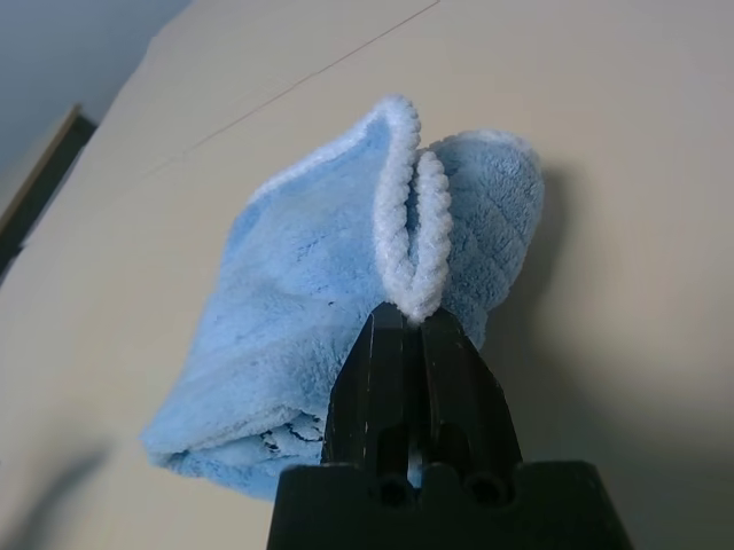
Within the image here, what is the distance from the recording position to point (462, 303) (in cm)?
12.7

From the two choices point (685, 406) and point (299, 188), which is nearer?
point (685, 406)

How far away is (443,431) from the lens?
0.267ft

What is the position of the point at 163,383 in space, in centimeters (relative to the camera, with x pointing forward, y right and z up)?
(27.5, -12.1, -6.5)

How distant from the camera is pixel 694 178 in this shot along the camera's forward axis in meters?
0.149

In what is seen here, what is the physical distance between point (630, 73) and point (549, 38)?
5.9 centimetres

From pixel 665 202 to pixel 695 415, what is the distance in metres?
0.071

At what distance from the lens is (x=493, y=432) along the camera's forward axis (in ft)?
0.261

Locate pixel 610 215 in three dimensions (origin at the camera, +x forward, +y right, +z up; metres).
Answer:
(0.160, 0.089, 0.022)

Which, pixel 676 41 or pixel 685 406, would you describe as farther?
pixel 676 41

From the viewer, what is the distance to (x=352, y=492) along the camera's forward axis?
6.5 cm

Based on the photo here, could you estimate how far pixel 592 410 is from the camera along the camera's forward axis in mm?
132

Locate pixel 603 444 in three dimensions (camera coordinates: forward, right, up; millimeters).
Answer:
(127, 69, -47)

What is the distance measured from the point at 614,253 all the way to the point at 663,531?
82 mm

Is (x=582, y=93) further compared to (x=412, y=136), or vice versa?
(x=582, y=93)

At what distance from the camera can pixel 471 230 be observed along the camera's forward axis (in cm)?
13.3

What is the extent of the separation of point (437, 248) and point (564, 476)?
0.221 ft

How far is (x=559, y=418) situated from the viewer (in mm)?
137

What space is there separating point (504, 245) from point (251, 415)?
0.287ft

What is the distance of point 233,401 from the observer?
0.408ft

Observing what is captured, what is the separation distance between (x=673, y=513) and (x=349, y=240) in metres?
0.109
